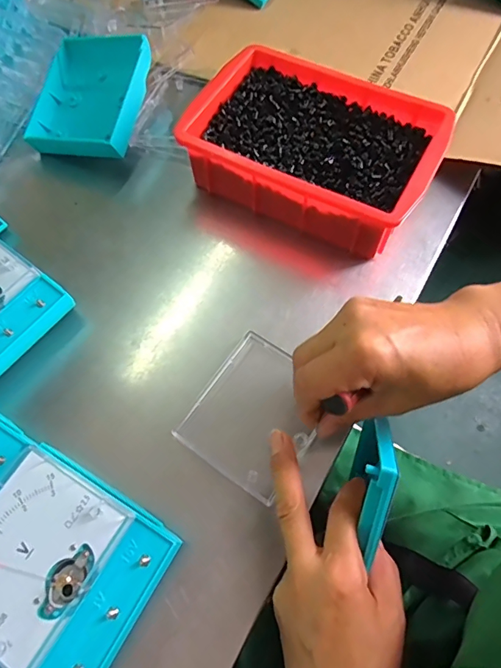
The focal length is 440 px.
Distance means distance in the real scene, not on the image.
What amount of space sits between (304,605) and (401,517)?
234mm

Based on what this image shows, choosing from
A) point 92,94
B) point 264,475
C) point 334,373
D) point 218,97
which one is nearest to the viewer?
point 334,373

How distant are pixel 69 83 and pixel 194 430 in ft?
1.22

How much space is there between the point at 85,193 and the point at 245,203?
16.5 cm

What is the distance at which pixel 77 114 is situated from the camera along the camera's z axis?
0.44 m

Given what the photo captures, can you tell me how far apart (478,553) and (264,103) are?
419mm

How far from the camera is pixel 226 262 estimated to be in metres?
0.37

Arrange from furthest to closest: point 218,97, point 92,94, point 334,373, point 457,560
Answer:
point 92,94 > point 218,97 > point 457,560 > point 334,373

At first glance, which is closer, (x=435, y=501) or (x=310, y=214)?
(x=310, y=214)

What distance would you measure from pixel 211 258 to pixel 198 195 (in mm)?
74

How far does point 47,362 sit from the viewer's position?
0.34m

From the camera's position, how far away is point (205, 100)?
382 millimetres

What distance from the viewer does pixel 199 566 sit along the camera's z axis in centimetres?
28.5

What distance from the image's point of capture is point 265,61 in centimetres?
40.6

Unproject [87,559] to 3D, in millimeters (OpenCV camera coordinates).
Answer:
(-95, 131, 256)

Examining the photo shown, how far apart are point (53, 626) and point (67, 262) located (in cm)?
27.0

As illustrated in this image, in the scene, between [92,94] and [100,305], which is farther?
[92,94]

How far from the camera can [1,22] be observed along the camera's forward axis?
47.0 centimetres

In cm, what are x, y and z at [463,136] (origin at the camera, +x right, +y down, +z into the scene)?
(19.3, -17.9, 40.0)

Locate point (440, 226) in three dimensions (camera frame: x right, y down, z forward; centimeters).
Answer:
(16.9, -9.6, 39.3)

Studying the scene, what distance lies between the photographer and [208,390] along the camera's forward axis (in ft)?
1.07

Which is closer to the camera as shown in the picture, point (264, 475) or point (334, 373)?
point (334, 373)

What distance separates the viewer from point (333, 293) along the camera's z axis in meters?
0.36
